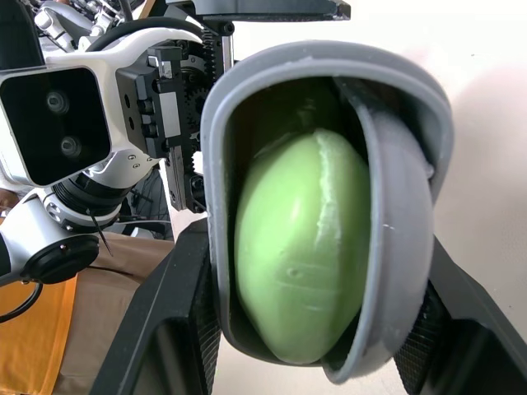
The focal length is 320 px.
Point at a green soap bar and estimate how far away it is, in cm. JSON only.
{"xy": [302, 238], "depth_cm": 5.3}
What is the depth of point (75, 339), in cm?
66.8
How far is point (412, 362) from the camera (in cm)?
6.6
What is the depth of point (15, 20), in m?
0.11
